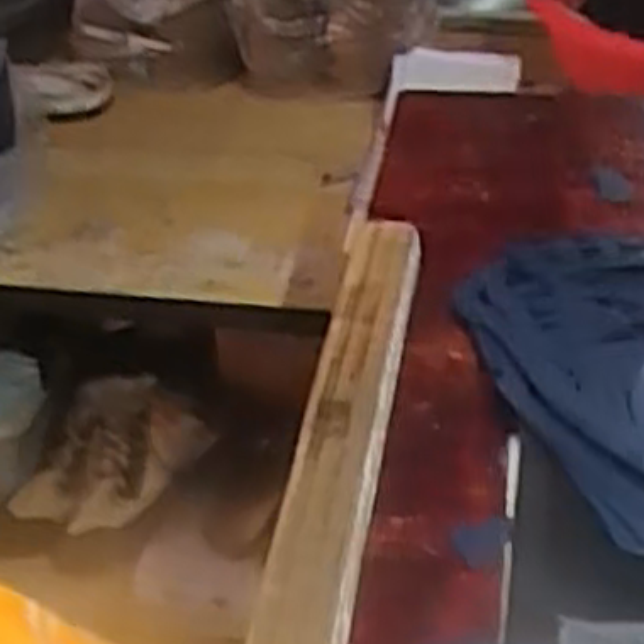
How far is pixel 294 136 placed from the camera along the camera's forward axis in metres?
1.287

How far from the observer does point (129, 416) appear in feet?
4.765

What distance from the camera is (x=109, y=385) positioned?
1469 mm

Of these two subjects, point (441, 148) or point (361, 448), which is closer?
point (361, 448)

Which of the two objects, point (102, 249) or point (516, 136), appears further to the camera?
point (102, 249)

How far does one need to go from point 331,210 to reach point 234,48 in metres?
0.277

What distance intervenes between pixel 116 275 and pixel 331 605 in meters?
0.667

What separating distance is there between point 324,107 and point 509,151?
52.0 cm

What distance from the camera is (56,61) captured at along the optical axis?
1.440 m

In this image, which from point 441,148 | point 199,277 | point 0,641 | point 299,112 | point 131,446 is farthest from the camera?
point 131,446

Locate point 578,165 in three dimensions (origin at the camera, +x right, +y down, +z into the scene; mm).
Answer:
(166, -101, 796)

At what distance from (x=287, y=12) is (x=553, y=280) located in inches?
29.08

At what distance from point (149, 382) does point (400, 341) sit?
2.798 ft

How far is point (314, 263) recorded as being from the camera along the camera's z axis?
110.7 cm

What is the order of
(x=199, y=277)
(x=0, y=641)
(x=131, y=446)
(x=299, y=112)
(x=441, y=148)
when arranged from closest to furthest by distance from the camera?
(x=0, y=641), (x=441, y=148), (x=199, y=277), (x=299, y=112), (x=131, y=446)

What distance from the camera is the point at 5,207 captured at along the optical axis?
118.4 centimetres

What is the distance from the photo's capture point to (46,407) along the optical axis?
146.3 cm

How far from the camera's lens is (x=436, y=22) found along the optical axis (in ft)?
5.120

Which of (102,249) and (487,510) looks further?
(102,249)

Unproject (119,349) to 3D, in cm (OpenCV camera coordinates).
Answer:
(-23.6, 3.3, 146.0)

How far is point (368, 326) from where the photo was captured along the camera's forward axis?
65.0cm

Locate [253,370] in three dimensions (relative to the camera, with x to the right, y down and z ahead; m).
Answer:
(-0.079, 0.056, 1.435)

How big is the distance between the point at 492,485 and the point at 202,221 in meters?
0.682
